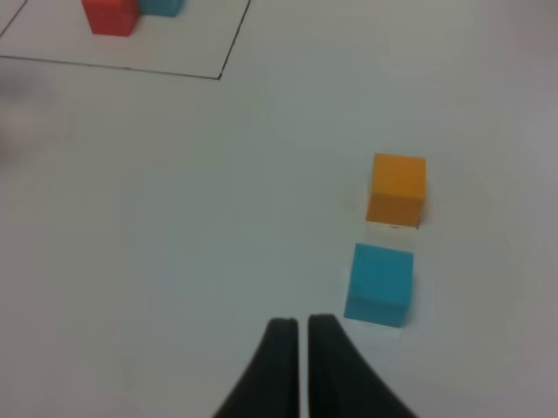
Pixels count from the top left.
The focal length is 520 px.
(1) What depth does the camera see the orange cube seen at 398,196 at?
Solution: Measured from the camera, the orange cube seen at 398,196 is 39.3 cm away.
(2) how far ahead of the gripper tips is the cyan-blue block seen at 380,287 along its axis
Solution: The approach depth from the fingertips to the cyan-blue block seen at 380,287 is about 20.5 cm.
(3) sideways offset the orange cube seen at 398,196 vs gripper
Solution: With respect to the gripper tips, the lateral displacement of the orange cube seen at 398,196 is 8.7 cm right.
